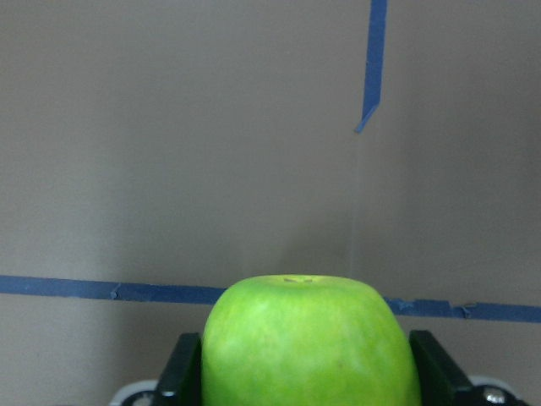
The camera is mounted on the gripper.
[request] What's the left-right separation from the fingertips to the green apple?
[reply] left by 0.5 centimetres
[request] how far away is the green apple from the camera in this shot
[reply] about 15.5 centimetres
